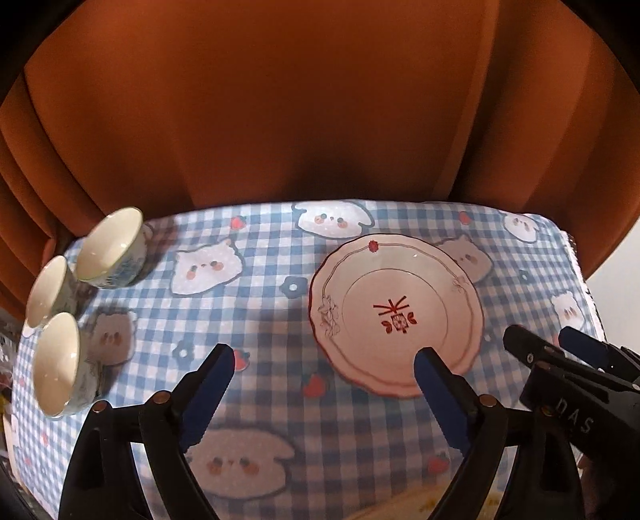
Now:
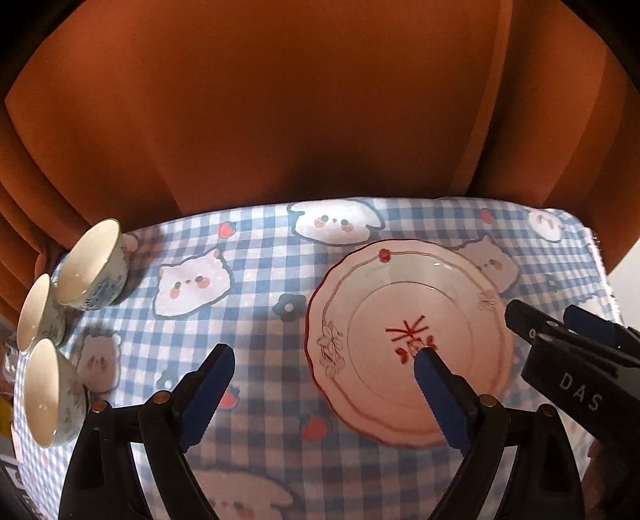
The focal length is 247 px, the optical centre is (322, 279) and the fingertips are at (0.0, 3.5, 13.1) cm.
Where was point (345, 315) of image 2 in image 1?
[340, 292]
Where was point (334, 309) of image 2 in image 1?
[332, 286]
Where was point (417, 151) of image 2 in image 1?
[404, 160]
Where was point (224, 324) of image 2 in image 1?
[237, 300]
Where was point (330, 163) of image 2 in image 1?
[330, 168]
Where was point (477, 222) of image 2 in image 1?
[455, 223]
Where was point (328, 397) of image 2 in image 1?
[327, 353]
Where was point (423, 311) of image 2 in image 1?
[405, 292]
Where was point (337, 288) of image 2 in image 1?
[334, 270]
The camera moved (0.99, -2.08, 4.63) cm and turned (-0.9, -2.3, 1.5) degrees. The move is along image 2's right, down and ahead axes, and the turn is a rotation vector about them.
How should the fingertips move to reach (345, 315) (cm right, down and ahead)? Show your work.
In image 1: (340, 292)
Lens distortion: small
Without the rotation = (340, 292) rotated by (0.9, 2.3, -1.5) degrees = (350, 288)
Parallax in y = 288 - 315 = -27 px
Pixels from centre = 288 - 279 = 9 px
Depth = (focal length × move down - pixels from centre × move ahead) / parallax = (247 × (-2.08) - 9 × 4.63) / (-27) = (-513.76 - 41.67) / (-27) = -555.43 / (-27) = 20.6 cm
Right of the camera = (x - centre x) × depth / focal length = (345 - 322) × 20.6 / 247 = 1.9 cm
Down from the camera = (y - centre y) × depth / focal length = (315 - 279) × 20.6 / 247 = 3.0 cm
Offset = (right, down, depth) - fingertips = (1.9, 3.0, 20.6) - (0.0, 3.5, 13.1) = (1.9, -0.5, 7.5) cm
Is that point where the fingertips would close? no
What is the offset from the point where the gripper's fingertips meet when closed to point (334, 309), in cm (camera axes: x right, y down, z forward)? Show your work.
In image 1: (332, 286)
Lens distortion: small
Without the rotation = (332, 286) rotated by (0.9, 2.3, -1.5) degrees = (342, 282)
Parallax in y = 282 - 309 = -27 px
Pixels from centre = 282 - 279 = 3 px
Depth = (focal length × move down - pixels from centre × move ahead) / parallax = (247 × (-2.08) - 3 × 4.63) / (-27) = (-513.76 - 13.89) / (-27) = -527.65 / (-27) = 19.5 cm
Right of the camera = (x - centre x) × depth / focal length = (334 - 322) × 19.5 / 247 = 0.9 cm
Down from the camera = (y - centre y) × depth / focal length = (309 - 279) × 19.5 / 247 = 2.4 cm
Offset = (right, down, depth) - fingertips = (0.9, 2.4, 19.5) - (0.0, 3.5, 13.1) = (0.9, -1.1, 6.4) cm
Is that point where the fingertips would close? no
